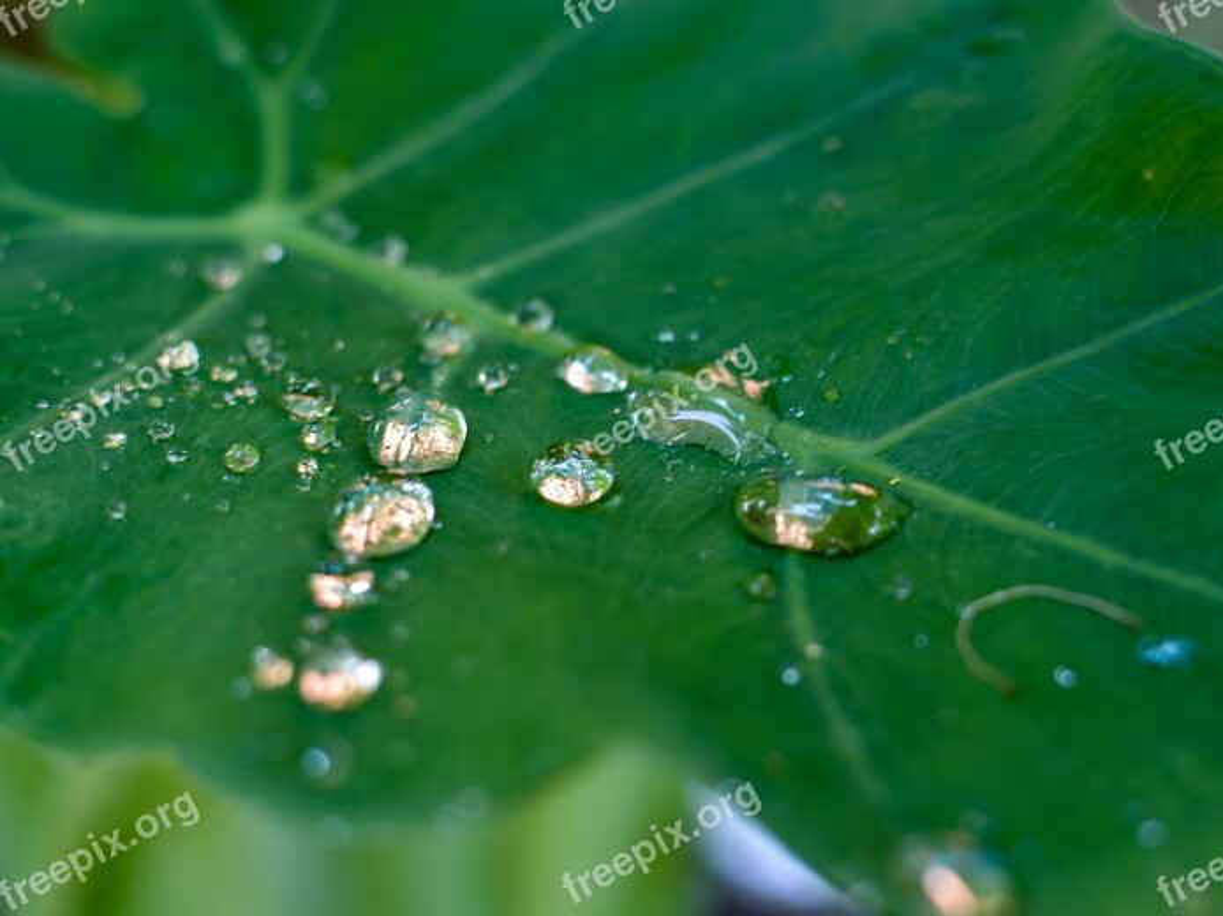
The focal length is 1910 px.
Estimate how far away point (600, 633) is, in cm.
13.1
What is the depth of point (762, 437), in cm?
14.3
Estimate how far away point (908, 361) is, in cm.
14.6
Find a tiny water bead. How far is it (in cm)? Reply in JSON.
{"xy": [818, 513], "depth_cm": 13.6}
